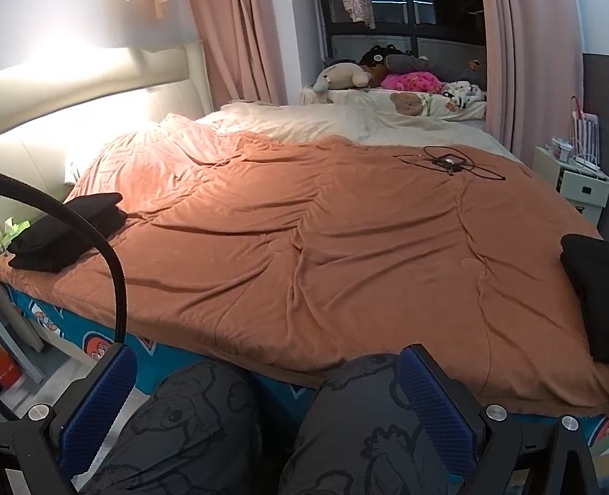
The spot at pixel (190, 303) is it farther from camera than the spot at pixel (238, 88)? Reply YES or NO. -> NO
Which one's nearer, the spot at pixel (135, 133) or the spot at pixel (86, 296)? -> The spot at pixel (86, 296)
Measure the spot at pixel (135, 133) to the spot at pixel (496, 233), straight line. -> 126.0 centimeters
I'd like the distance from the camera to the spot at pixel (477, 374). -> 33.4 centimeters
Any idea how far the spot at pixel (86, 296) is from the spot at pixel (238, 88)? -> 177.2 centimeters
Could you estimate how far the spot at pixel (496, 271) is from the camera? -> 48.8 centimeters
